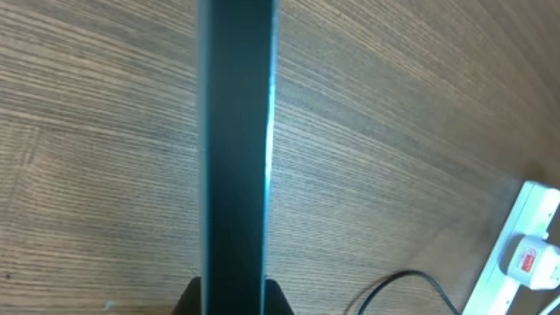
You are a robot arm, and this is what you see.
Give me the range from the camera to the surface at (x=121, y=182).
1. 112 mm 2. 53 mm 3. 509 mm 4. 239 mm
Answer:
4
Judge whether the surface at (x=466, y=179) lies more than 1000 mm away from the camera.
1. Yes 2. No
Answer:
2
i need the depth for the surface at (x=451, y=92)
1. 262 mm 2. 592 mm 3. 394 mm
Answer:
3
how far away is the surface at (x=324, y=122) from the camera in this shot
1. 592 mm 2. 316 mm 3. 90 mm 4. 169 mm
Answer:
2
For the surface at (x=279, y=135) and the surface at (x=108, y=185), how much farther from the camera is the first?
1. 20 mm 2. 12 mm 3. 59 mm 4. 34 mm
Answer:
3
